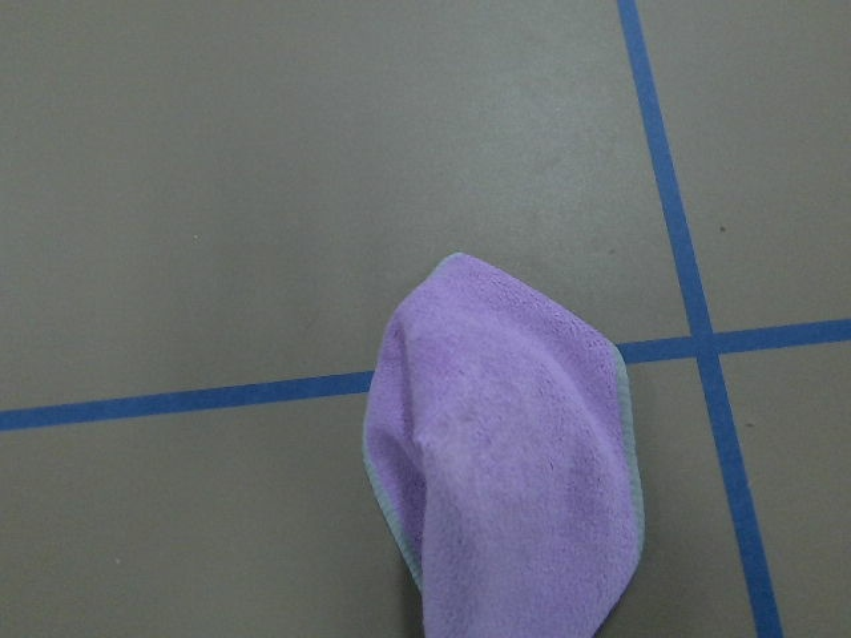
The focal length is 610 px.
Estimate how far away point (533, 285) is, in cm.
30.4
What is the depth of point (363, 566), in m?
0.274
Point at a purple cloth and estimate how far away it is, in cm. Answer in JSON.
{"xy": [500, 448], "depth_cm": 21.6}
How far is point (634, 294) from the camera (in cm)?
29.8
